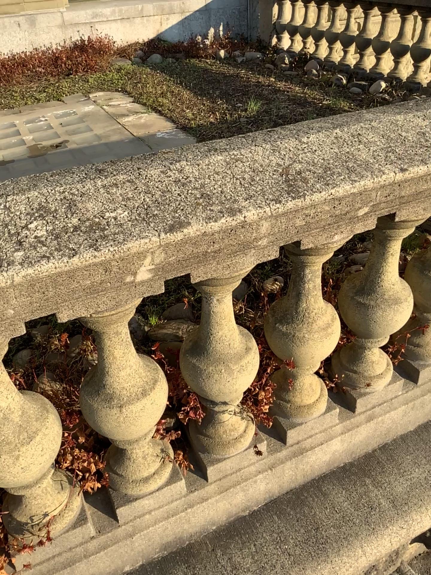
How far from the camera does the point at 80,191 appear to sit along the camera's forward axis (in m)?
0.81

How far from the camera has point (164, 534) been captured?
1.31 meters

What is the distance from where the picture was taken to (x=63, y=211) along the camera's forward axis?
2.52 ft

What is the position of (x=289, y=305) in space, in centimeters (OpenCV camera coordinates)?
(20, 6, 124)

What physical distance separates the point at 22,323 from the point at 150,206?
87 centimetres

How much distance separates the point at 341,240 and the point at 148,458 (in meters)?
0.73

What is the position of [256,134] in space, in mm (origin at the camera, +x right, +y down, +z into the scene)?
(87, -309, 1005)

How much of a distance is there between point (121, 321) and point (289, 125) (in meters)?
0.57

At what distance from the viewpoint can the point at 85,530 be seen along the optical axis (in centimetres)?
119

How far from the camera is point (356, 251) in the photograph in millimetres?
2027

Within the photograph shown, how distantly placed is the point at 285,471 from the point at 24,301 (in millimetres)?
1014

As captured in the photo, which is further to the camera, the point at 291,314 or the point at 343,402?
the point at 343,402

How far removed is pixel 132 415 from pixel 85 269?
1.54 feet

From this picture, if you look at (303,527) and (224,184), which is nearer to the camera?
(224,184)

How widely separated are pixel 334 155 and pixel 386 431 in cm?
101

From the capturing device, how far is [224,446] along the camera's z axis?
130cm

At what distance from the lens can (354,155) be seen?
927mm

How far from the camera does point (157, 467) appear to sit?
124 centimetres

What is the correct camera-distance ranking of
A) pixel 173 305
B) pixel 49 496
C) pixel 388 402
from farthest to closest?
1. pixel 173 305
2. pixel 388 402
3. pixel 49 496

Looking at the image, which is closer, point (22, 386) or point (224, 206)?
point (224, 206)

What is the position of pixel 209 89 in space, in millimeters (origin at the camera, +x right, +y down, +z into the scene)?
(-56, -1848, 4602)

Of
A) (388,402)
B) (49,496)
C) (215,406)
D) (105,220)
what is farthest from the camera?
(388,402)

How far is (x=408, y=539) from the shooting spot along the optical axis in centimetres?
144
